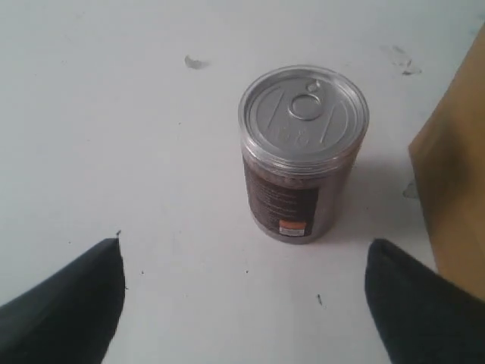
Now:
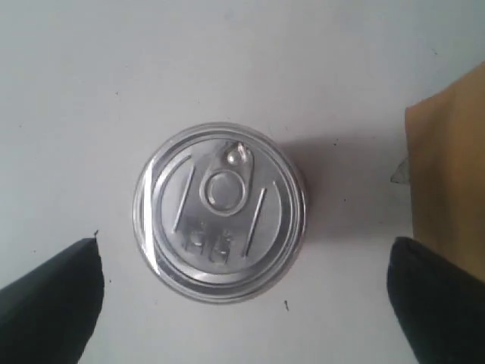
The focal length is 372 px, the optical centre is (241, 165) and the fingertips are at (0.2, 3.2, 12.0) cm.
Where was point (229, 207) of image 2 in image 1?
[308, 115]
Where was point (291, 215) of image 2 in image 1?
[355, 122]
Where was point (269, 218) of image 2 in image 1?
[338, 121]
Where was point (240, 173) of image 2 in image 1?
[317, 95]
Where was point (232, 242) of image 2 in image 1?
[310, 135]
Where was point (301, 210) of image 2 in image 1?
[363, 120]
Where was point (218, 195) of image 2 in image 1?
[300, 108]
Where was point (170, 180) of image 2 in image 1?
[263, 101]
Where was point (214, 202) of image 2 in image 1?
[297, 112]
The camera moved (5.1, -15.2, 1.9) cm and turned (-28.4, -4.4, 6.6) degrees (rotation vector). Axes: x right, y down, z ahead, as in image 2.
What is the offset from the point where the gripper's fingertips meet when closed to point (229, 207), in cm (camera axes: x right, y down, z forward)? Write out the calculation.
In image 1: (308, 115)
Lens distortion: small
Without the rotation = (308, 115) rotated by (28.4, 4.4, -6.6) degrees = (338, -121)
Disparity in y = -121 − 207 = -328 px
Pixels from centre = -121 − 165 = -286 px
Depth = (focal length × move down − pixels from centre × move ahead) / disparity = (372 × (-15.2) − (-286) × 1.9) / (-328) = (-5654.4 − (-543.4)) / (-328) = -5111 / (-328) = 15.6 cm
Right of the camera = (x − centre x) × depth / focal length = (229 − 241) × 15.6 / 372 = -0.5 cm
Down from the camera = (y − centre y) × depth / focal length = (207 − 165) × 15.6 / 372 = 1.8 cm
From the fingertips = (right, down, depth) − fingertips = (-0.5, 1.8, 15.6) − (0.2, 3.2, 12.0) = (-0.7, -1.4, 3.6) cm
Is that point where the fingertips would close? no
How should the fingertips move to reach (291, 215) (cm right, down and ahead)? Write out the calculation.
In image 1: (355, 122)
Lens distortion: small
Without the rotation = (355, 122) rotated by (28.4, 4.4, -6.6) degrees = (398, -120)
Disparity in y = -120 − 215 = -335 px
Pixels from centre = -120 − 165 = -285 px
Depth = (focal length × move down − pixels from centre × move ahead) / disparity = (372 × (-15.2) − (-285) × 1.9) / (-335) = (-5654.4 − (-541.5)) / (-335) = -5112.9 / (-335) = 15.3 cm
Right of the camera = (x − centre x) × depth / focal length = (291 − 241) × 15.3 / 372 = 2.1 cm
Down from the camera = (y − centre y) × depth / focal length = (215 − 165) × 15.3 / 372 = 2.1 cm
From the fingertips = (right, down, depth) − fingertips = (2.1, 2.1, 15.3) − (0.2, 3.2, 12.0) = (1.9, -1.1, 3.3) cm
Is that point where the fingertips would close? no
